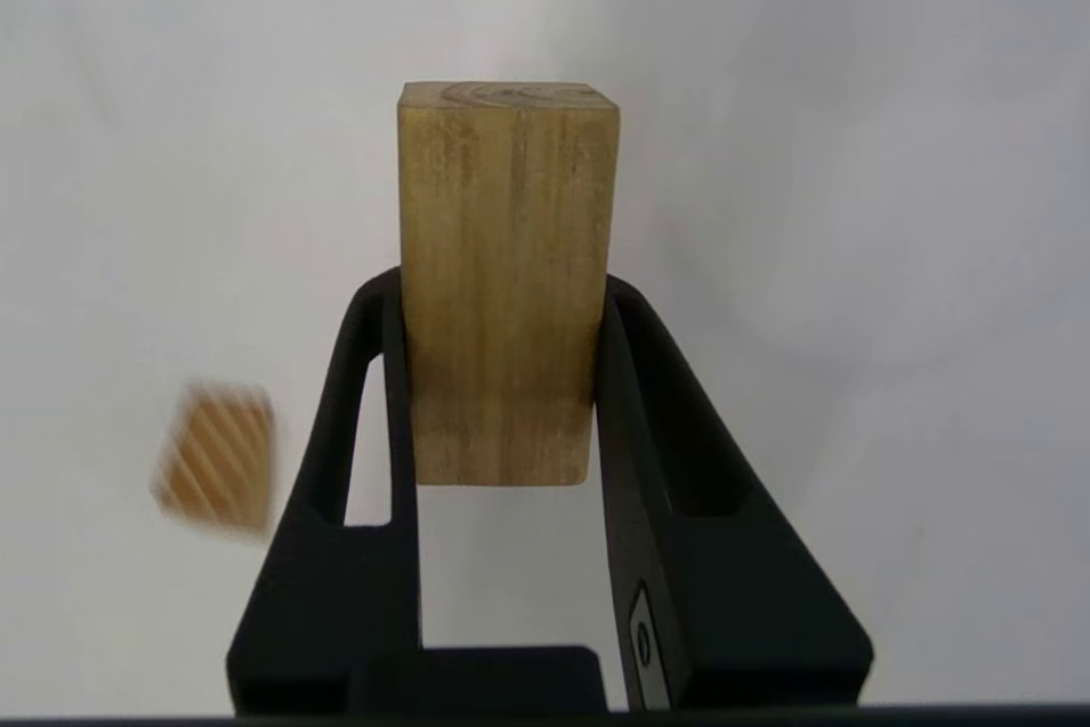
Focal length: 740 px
**Using a depth slice that isolates whichever of the arched building blocks seen at (507, 283) and the triangular building blocks seen at (217, 457) is nearer, would the slice contain the triangular building blocks seen at (217, 457)?
(A) yes
(B) no**
(B) no

**Suppose the arm on whichever side of the frame is closer handles the triangular building blocks seen at (217, 457). Is that the right-side arm?
(A) no
(B) yes**
(A) no

**Which way would a fan aimed from the arched building blocks seen at (507, 283) at the triangular building blocks seen at (217, 457) push the air, left or right as seen by the camera?
(A) left
(B) right**
(A) left

